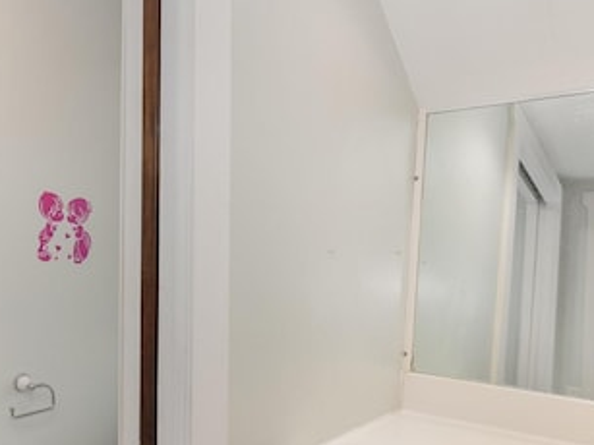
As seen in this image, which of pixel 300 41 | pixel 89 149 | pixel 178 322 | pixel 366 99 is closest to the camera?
pixel 178 322

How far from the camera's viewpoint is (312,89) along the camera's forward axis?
126cm

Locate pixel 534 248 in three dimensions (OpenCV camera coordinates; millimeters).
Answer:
(622, 73, 1577)

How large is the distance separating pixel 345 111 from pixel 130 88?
0.57 meters

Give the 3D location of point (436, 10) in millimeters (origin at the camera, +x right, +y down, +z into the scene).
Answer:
(347, -546, 1506)

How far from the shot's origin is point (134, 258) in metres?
0.97

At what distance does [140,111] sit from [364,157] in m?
0.66

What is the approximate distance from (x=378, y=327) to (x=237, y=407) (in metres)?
0.60

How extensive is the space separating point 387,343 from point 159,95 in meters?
0.98

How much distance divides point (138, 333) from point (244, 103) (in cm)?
48

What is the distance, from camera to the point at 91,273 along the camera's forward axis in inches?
77.2

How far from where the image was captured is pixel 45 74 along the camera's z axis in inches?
71.4

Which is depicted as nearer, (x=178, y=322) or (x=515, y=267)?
(x=178, y=322)

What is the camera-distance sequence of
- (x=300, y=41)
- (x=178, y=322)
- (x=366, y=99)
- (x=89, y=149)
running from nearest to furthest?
(x=178, y=322) → (x=300, y=41) → (x=366, y=99) → (x=89, y=149)

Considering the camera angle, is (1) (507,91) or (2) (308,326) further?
(1) (507,91)

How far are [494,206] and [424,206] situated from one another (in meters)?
0.18

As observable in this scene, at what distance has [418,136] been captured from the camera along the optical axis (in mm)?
1713

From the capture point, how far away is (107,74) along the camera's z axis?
205 cm

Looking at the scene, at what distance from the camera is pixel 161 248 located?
94cm

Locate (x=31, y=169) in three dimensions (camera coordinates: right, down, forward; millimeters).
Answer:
(-903, -180, 1757)

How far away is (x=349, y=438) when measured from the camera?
1.37 metres

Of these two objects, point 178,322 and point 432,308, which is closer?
point 178,322

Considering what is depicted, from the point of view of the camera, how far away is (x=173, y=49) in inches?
37.1
